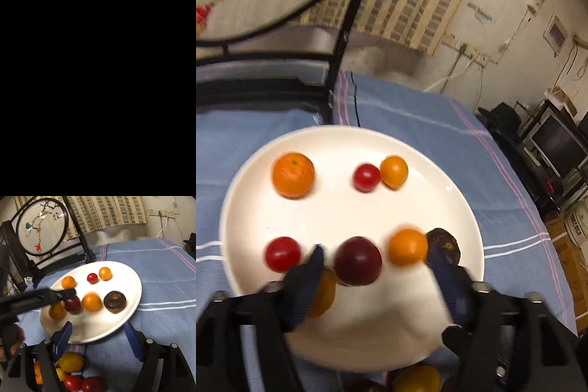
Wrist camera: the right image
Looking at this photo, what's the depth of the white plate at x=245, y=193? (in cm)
13.8 cm
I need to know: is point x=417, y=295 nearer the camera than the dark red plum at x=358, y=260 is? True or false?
false
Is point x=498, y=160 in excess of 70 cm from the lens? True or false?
false
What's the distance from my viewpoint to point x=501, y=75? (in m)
0.975 m
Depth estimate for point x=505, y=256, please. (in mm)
253 mm
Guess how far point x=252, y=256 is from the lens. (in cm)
12.2 cm
